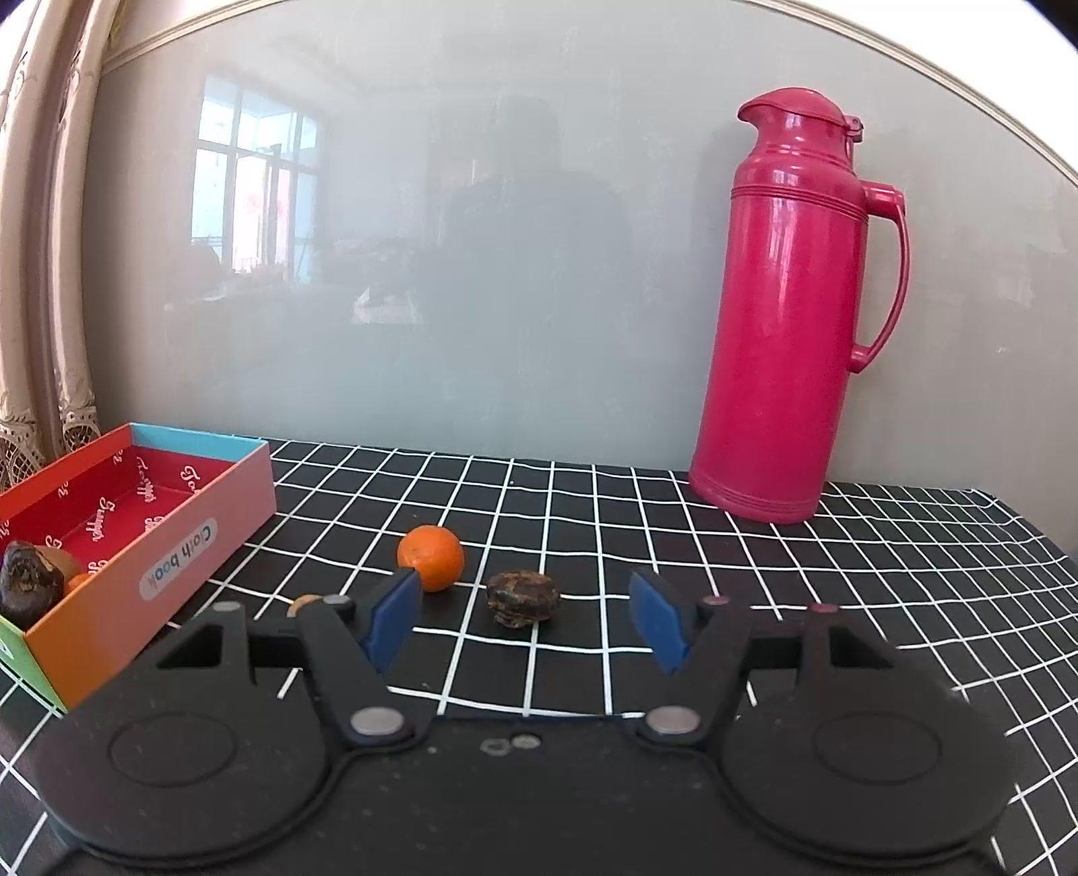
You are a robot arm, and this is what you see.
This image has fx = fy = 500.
Using the dark fruit seen at 518,597 as the anchor, say whether the box seen at 151,506 is right or left of it in the image.
Options: right | left
left
is the dark fruit seen at 518,597 too wide for a gripper opening of 8 centimeters?
Options: Yes | No
No
